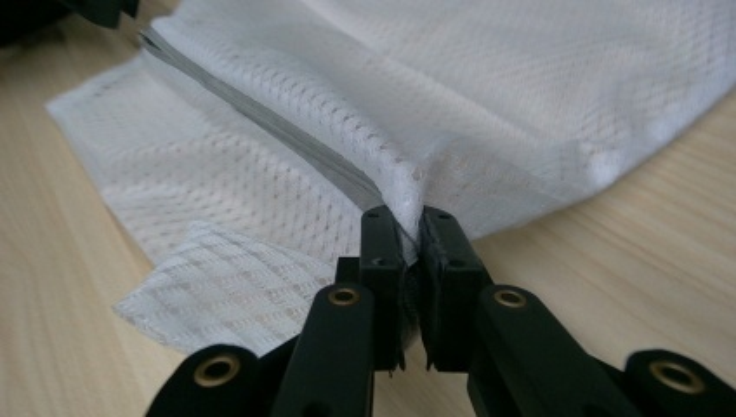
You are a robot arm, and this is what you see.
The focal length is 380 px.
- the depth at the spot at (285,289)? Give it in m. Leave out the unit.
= 0.132
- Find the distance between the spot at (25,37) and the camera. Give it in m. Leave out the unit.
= 0.313
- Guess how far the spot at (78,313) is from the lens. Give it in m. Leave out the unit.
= 0.156
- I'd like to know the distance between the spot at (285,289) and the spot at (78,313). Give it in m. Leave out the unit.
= 0.096
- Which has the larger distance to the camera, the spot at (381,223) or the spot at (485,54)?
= spot at (485,54)
